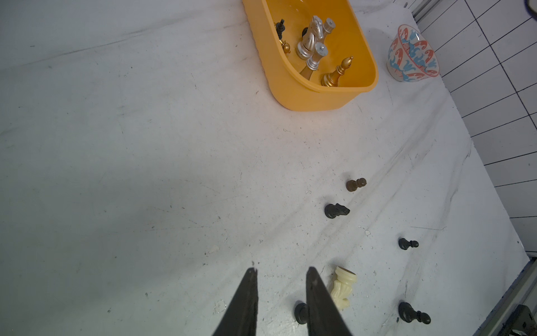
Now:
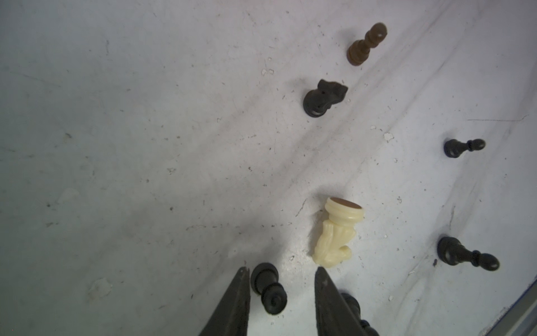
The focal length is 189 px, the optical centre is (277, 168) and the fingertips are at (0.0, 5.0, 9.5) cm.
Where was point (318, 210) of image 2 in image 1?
[331, 274]
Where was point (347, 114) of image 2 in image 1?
[346, 217]
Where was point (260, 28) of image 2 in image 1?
[306, 169]
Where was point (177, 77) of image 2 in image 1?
[268, 192]
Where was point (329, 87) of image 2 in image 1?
[341, 208]
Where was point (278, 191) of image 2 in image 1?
[310, 259]
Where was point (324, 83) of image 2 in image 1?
[338, 205]
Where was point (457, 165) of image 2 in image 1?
[407, 254]
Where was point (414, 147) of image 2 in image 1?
[382, 241]
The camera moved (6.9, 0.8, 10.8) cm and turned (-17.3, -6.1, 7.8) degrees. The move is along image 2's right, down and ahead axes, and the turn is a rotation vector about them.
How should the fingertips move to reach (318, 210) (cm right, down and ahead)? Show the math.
Same point in image 1: (331, 274)
Lens distortion: small, but non-square pixels can throw off triangulation
Estimated depth ≈ 12.8 cm
Right of the camera = (x - centre x) · depth / focal length = (318 - 277) · 12.8 / 189 = 2.8 cm
Down from the camera = (y - centre y) · depth / focal length = (210 - 168) · 12.8 / 189 = 2.8 cm
Offset = (right, down, depth) - fingertips = (2.8, 2.8, 12.8) - (0.0, 5.0, 9.5) = (2.8, -2.2, 3.3) cm
If I closed now, would that point be between the fingertips? no
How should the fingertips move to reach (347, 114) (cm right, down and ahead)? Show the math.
Same point in image 1: (346, 217)
Lens distortion: small, but non-square pixels can throw off triangulation
Estimated depth ≈ 13.8 cm
Right of the camera ≈ 5.1 cm
Down from the camera ≈ -3.7 cm
Offset = (right, down, depth) - fingertips = (5.1, -3.7, 13.8) - (0.0, 5.0, 9.5) = (5.1, -8.7, 4.3) cm
If I closed now, would that point be between the fingertips? no
